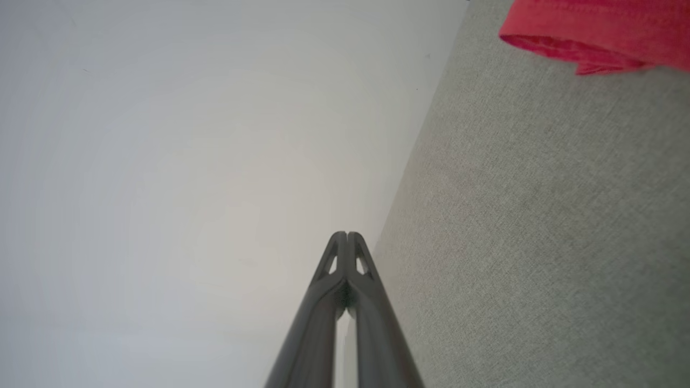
| camera depth of the surface at <56, 153> | 0.472 m |
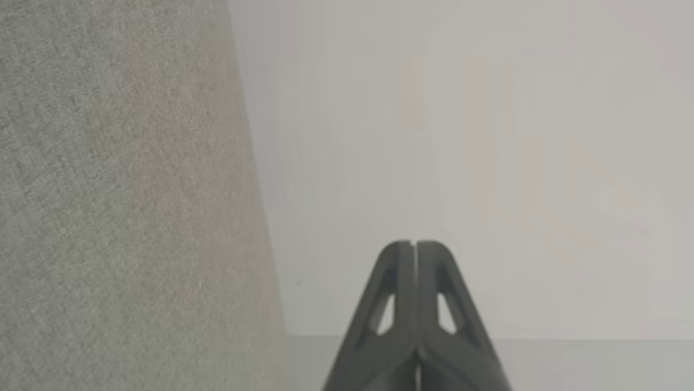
| camera depth of the surface at <200, 13> | 0.329 m |
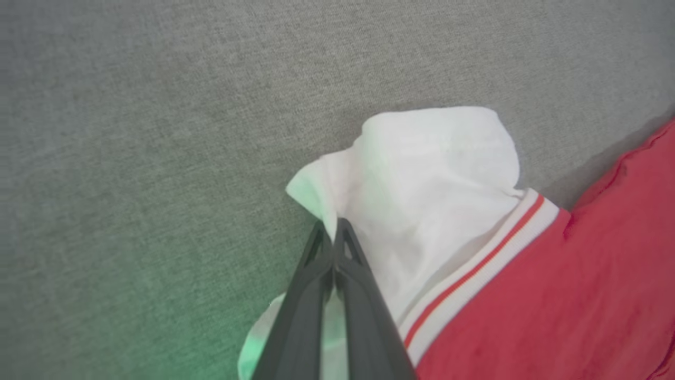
| camera depth of the surface at <306, 129> | 0.123 m |
